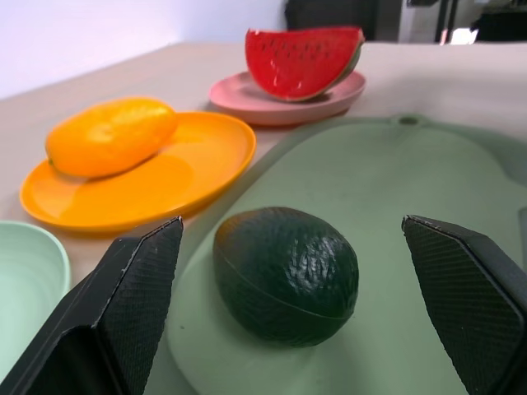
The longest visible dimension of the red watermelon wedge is 13.2 cm.
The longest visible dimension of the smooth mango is 11.2 cm.
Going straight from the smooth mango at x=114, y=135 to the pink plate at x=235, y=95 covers 21.1 cm.
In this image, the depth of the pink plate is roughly 44.0 cm.
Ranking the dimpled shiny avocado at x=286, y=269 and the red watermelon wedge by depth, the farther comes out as the red watermelon wedge.
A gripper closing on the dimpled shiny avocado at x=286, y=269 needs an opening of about 6.3 cm.
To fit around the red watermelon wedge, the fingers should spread 8.4 cm.
